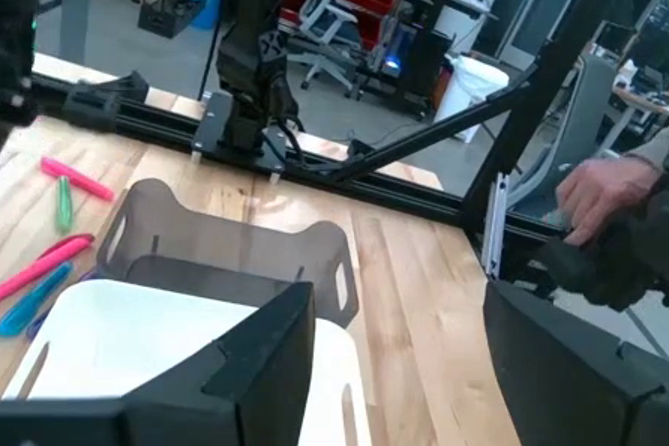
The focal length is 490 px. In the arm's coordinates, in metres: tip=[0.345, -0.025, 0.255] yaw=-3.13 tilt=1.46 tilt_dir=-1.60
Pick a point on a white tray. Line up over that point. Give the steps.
White tray: pixel (123, 329)
Where the gripper would land: below the picture
Gap right in the picture ≈ -0.111 m
Gap up in the picture ≈ 0.177 m
Picture right, in the arm's axes = (cos(yaw), sin(yaw)) = (cos(-3.13), sin(-3.13)) = (-1.000, -0.012)
Picture up, in the arm's axes = (-sin(yaw), cos(yaw)) = (0.012, -1.000)
Move = gap right * picture right + gap up * picture up = -0.111 * (-1.000, -0.012) + 0.177 * (0.012, -1.000) = (0.113, -0.176) m
New position = tip + move = (0.345, -0.025) + (0.113, -0.176) = (0.458, -0.201) m
Length of the move = sqrt(0.113^2 + (-0.176)^2) = 0.209 m
Lined up before moving (within 0.02 m)? 0.209 >= 0.02, so no
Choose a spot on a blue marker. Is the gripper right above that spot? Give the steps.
Blue marker: pixel (20, 316)
Where the gripper would land: below the picture
Gap right in the picture ≈ -0.192 m
Gap up in the picture ≈ 0.198 m
Picture right, in the arm's axes = (cos(yaw), sin(yaw)) = (cos(-3.13), sin(-3.13)) = (-1.000, -0.012)
Picture up, in the arm's axes = (-sin(yaw), cos(yaw)) = (0.012, -1.000)
Move = gap right * picture right + gap up * picture up = -0.192 * (-1.000, -0.012) + 0.198 * (0.012, -1.000) = (0.194, -0.196) m
New position = tip + move = (0.345, -0.025) + (0.194, -0.196) = (0.539, -0.221) m
Length of the move = sqrt(0.194^2 + (-0.196)^2) = 0.276 m
Lined up (within 0.02 m)? 0.276 >= 0.02, so no
